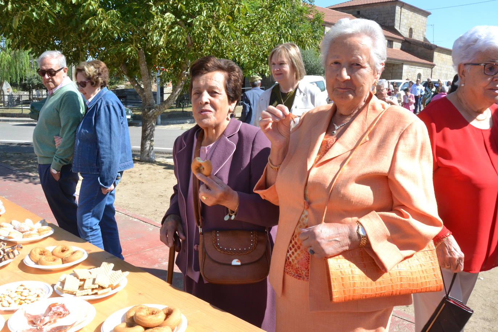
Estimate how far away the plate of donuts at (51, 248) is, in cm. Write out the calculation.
Opposite edges: (23, 258), (86, 258)
Actual span ≈ 32.8 cm
Span in the image = 86 - 23 = 63 px
Focal length ≈ 410 px
Depth = focal length · actual span / span in the image = 410 · 32.8 / 63 = 213.5 cm
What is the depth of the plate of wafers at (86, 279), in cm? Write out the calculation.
Opposite edges: (54, 291), (128, 272)
Actual span ≈ 33.6 cm
Span in the image = √((128 - 54)² + (291 - 272)²) = 76 px
Depth = focal length · actual span / span in the image = 410 · 33.6 / 76 = 181.3 cm
